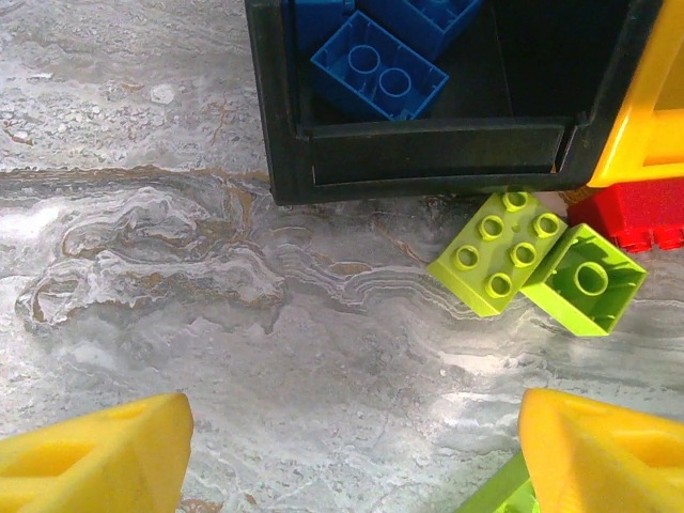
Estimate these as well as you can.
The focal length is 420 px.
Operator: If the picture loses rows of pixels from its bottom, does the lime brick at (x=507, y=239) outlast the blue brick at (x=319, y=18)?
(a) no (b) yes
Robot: (a) no
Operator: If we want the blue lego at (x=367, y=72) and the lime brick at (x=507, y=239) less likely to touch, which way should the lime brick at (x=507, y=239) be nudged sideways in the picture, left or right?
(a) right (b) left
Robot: (a) right
